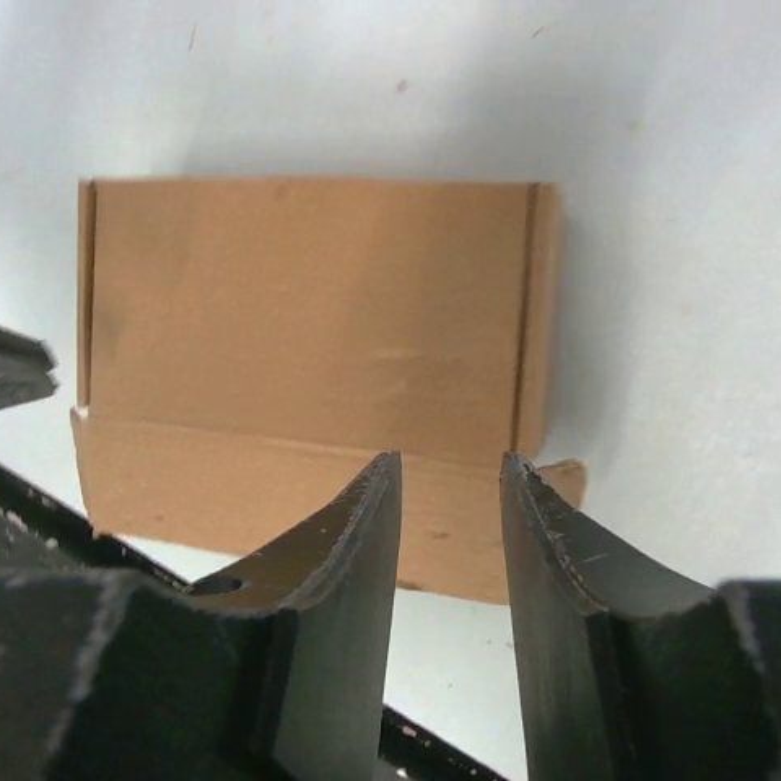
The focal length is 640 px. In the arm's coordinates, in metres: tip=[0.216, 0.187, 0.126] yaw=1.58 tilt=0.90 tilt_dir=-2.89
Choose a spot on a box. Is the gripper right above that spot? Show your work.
Box: at (282, 329)
Where the gripper would land: (500, 432)
Gap right in the image ≈ -0.080 m
Gap up in the image ≈ 0.036 m
Image right, in the arm's axes = (cos(yaw), sin(yaw)) = (cos(1.58), sin(1.58)) = (-0.009, 1.000)
Image up, in the arm's axes = (-sin(yaw), cos(yaw)) = (-1.000, -0.009)
Move = gap right × image right + gap up × image up = -0.080 × (-0.009, 1.000) + 0.036 × (-1.000, -0.009) = (-0.035, -0.080) m
New position = tip + move = (0.216, 0.187) + (-0.035, -0.080) = (0.181, 0.107) m
Length of the move = √((-0.035)² + (-0.080)²) = 0.087 m
Lined up (within 0.02 m)? 0.087 ≥ 0.02, so no
